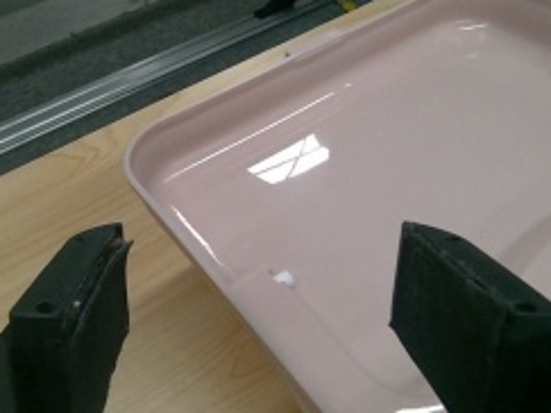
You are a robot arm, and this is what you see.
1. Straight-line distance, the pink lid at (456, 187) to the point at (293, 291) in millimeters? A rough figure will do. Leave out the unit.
84
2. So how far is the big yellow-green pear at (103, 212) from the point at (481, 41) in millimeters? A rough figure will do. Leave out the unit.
no big yellow-green pear in view
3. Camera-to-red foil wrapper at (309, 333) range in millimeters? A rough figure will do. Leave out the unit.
red foil wrapper not visible
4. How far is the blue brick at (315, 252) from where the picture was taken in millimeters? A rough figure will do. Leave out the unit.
not found
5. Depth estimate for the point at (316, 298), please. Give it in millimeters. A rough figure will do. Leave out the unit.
168
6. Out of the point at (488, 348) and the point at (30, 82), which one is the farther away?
point at (30, 82)
